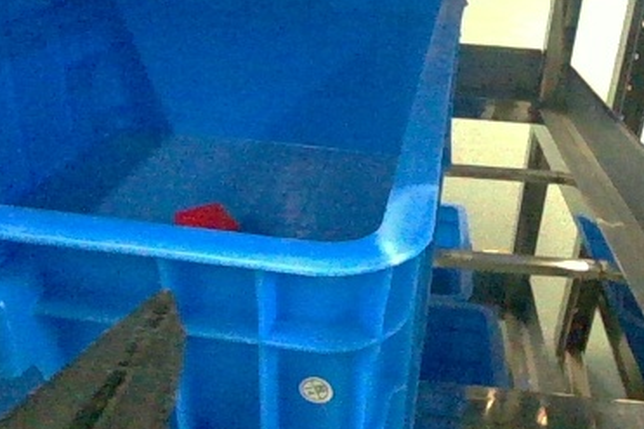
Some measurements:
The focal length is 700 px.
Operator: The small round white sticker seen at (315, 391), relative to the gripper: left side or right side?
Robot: Should be left.
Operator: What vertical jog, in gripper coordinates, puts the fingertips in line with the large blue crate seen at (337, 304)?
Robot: Move 6.0cm down.
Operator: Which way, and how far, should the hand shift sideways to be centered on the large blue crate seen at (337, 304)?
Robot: From here, 2.2cm left.
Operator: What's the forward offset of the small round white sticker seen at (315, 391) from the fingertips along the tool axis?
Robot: Around 7.0cm to go.
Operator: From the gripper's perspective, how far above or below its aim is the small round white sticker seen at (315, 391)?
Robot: Go 9.3cm down.
